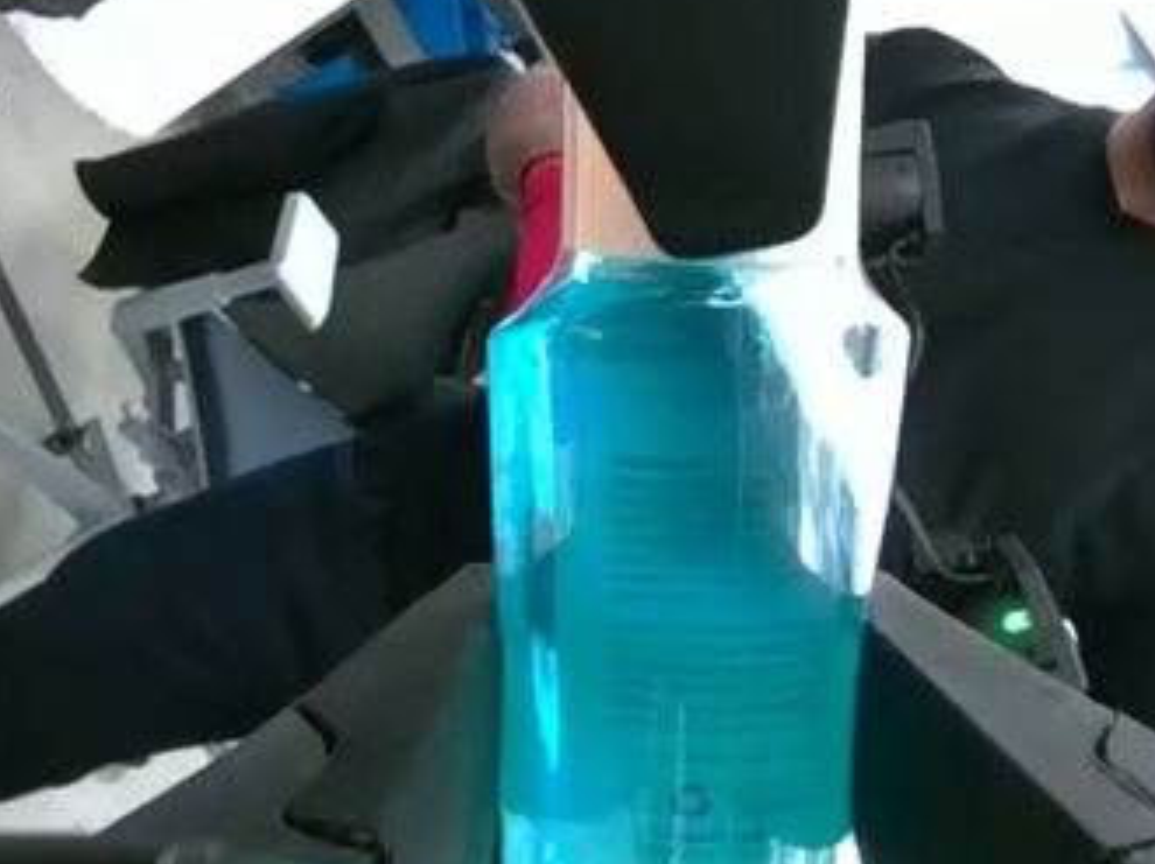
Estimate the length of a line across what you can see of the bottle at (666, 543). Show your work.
True size ~ 3.2 cm
Endpoints: (495, 543), (876, 543)
Apparent size = 876 - 495 = 381 px
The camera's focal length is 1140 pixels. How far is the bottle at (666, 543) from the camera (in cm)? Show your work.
Depth = focal length * true size / apparent size = 1140 * 3.2 / 381 = 9.6 cm
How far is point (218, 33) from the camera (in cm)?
313.8
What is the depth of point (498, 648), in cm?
9.4
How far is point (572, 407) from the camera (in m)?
0.089
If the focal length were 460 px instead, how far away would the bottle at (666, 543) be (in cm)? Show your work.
Depth = focal length * true size / apparent size = 460 * 3.2 / 381 = 3.9 cm
